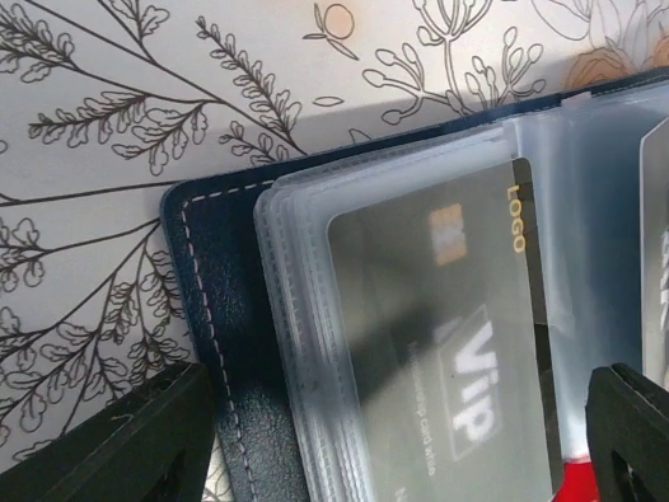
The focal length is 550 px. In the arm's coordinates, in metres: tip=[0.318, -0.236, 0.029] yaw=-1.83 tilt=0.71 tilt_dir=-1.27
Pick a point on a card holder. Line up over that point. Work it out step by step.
Card holder: pixel (207, 206)
Going straight down, the gripper lands at: (382, 382)
Gap right in the image ≈ -0.025 m
Gap up in the image ≈ 0.034 m
Image right, in the arm's axes = (cos(yaw), sin(yaw)) = (cos(-1.83), sin(-1.83)) = (-0.256, -0.967)
Image up, in the arm's axes = (-sin(yaw), cos(yaw)) = (0.967, -0.256)
Move = gap right × image right + gap up × image up = -0.025 × (-0.256, -0.967) + 0.034 × (0.967, -0.256) = (0.039, 0.015) m
Goal = tip + move = (0.318, -0.236) + (0.039, 0.015) = (0.357, -0.221) m
Length of the move = √(0.039² + 0.015²) = 0.042 m
Lined up before moving (within 0.02 m)? 0.042 ≥ 0.02, so no
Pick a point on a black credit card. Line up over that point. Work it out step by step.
Black credit card: pixel (435, 248)
Going straight down, the gripper lands at: (382, 382)
Gap right in the image ≈ 0.013 m
Gap up in the image ≈ 0.023 m
Image right, in the arm's axes = (cos(yaw), sin(yaw)) = (cos(-1.83), sin(-1.83)) = (-0.256, -0.967)
Image up, in the arm's axes = (-sin(yaw), cos(yaw)) = (0.967, -0.256)
Move = gap right × image right + gap up × image up = 0.013 × (-0.256, -0.967) + 0.023 × (0.967, -0.256) = (0.019, -0.018) m
Goal = tip + move = (0.318, -0.236) + (0.019, -0.018) = (0.337, -0.254) m
Length of the move = √(0.019² + (-0.018)²) = 0.026 m
Lined up before moving (within 0.02 m)? 0.026 ≥ 0.02, so no
